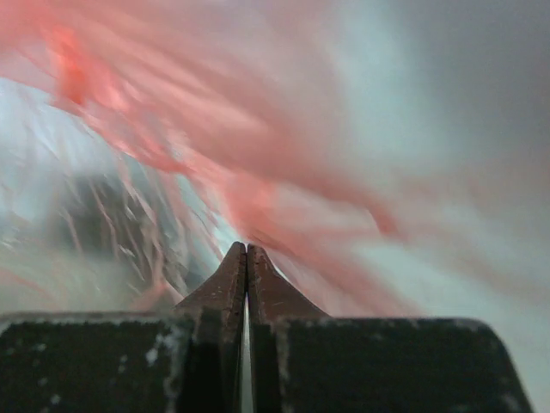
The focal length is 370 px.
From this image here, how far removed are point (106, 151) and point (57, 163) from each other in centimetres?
2.9

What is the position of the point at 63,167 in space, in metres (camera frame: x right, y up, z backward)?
(-0.118, 0.022, -0.197)

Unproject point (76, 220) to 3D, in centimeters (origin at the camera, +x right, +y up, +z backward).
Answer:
(-11.0, -0.8, -19.7)

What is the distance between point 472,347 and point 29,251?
0.224 m

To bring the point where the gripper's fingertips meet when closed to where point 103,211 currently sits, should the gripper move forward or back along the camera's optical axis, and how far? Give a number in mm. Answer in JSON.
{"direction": "forward", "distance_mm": 48}

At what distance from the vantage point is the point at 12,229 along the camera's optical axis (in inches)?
7.68

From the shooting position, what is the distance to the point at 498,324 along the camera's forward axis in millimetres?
208

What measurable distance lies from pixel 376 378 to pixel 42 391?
28 millimetres

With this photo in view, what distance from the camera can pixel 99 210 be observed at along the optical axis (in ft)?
0.646

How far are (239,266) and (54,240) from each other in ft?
0.454

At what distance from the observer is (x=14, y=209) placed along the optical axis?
0.641ft

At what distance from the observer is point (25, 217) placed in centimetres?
19.6

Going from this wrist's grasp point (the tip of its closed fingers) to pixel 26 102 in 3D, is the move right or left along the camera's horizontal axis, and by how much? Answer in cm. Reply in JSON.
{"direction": "left", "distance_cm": 12.8}

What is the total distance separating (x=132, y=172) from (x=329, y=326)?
18.6 centimetres

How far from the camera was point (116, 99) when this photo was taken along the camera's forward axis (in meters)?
0.198

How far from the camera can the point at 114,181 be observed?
197mm

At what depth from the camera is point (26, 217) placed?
0.641 ft

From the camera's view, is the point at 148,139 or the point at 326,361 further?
the point at 148,139

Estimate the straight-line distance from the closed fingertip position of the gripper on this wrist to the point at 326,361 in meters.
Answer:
0.118

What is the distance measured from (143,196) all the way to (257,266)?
0.109m

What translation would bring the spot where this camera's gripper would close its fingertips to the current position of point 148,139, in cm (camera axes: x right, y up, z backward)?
(-5.7, 5.4, -5.0)

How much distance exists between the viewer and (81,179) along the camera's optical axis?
0.197 metres

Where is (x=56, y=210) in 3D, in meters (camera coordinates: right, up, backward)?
(-0.121, -0.002, -0.196)

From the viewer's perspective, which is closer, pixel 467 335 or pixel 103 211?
pixel 467 335

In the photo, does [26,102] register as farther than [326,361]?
Yes
